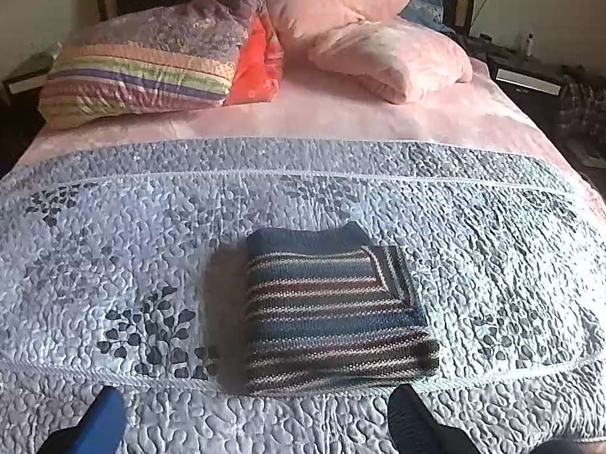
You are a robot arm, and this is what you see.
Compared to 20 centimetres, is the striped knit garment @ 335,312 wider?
Yes.

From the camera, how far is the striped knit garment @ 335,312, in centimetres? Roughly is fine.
Roughly 54 centimetres.

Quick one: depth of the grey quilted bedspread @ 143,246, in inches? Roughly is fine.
Roughly 28 inches.

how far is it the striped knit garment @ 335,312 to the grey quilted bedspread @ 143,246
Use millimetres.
Roughly 385 millimetres.

